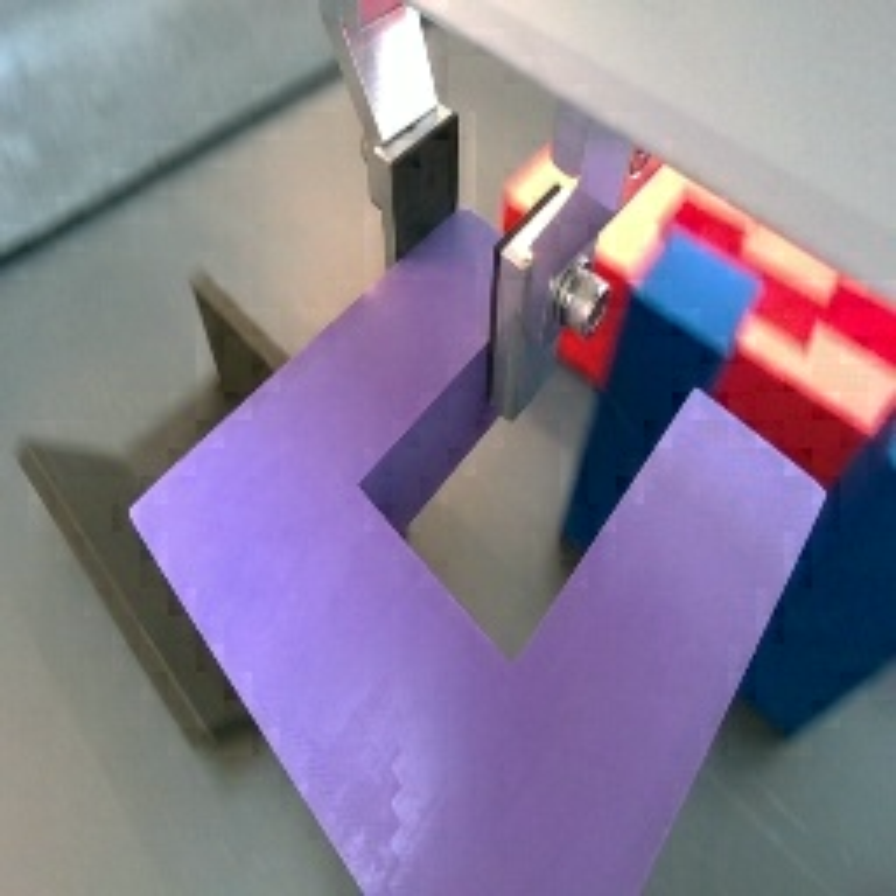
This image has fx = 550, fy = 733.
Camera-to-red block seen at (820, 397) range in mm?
200 mm.
